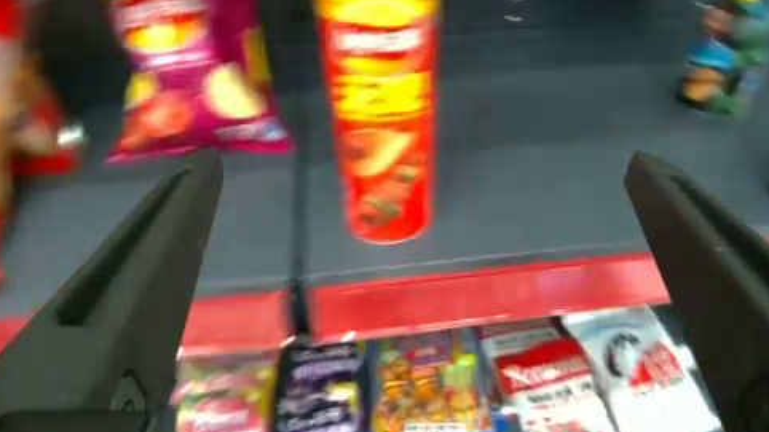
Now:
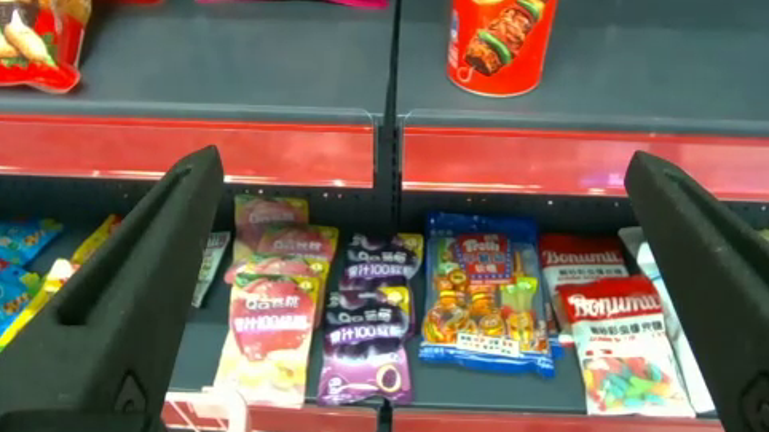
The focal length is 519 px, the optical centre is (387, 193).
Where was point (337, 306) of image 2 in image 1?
[286, 413]
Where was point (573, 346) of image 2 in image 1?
[516, 417]
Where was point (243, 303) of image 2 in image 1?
[191, 426]
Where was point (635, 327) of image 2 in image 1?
[568, 391]
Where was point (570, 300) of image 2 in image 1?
[506, 372]
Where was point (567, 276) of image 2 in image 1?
[503, 346]
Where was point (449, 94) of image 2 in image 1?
[349, 248]
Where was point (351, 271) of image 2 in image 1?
[297, 373]
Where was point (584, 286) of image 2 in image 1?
[519, 354]
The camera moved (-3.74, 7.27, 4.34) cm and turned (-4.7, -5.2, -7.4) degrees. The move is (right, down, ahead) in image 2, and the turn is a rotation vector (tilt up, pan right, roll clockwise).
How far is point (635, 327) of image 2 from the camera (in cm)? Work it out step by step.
In image 1: (568, 391)
Lens distortion: small
Corrected for the turn = (568, 391) rotated by (4.7, 5.2, 7.4) degrees = (591, 374)
Disparity in y = 374 − 327 = 47 px
Pixels from centre = 374 − 193 = 181 px
Depth = (focal length × move down − pixels from centre × move ahead) / disparity = (519 × 7.27 − 181 × 4.34) / 47 = (3773.13 − 785.54) / 47 = 2987.59 / 47 = 63.6 cm
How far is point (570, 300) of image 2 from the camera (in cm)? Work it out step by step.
In image 1: (506, 372)
Lens distortion: small
Corrected for the turn = (506, 372) rotated by (4.7, 5.2, 7.4) degrees = (531, 346)
Disparity in y = 346 − 300 = 46 px
Pixels from centre = 346 − 193 = 153 px
Depth = (focal length × move down − pixels from centre × move ahead) / disparity = (519 × 7.27 − 153 × 4.34) / 46 = (3773.13 − 664.02) / 46 = 3109.11 / 46 = 67.6 cm
